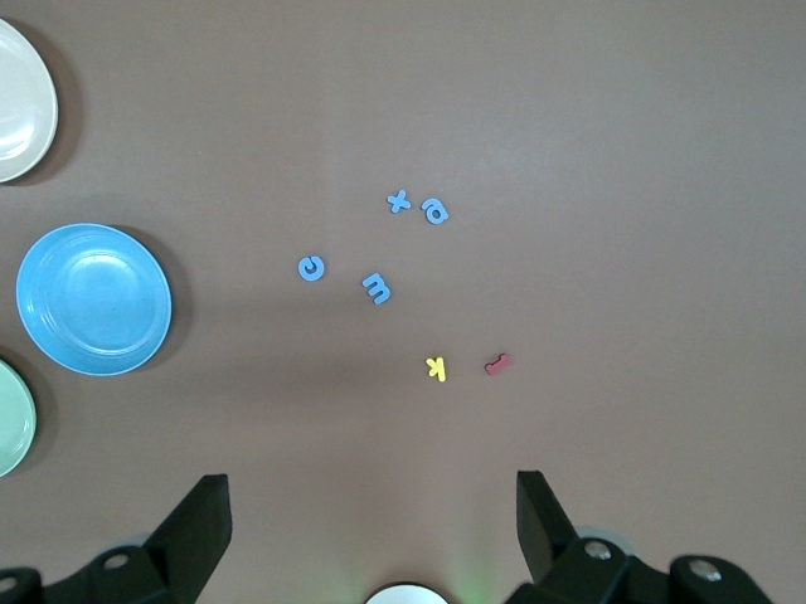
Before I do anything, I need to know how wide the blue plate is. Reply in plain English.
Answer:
It's about 20 cm across.
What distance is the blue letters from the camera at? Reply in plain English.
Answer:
Close to 63 cm.
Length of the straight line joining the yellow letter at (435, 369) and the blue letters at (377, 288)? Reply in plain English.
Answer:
It's about 13 cm.
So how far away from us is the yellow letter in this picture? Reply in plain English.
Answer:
65 cm or so.
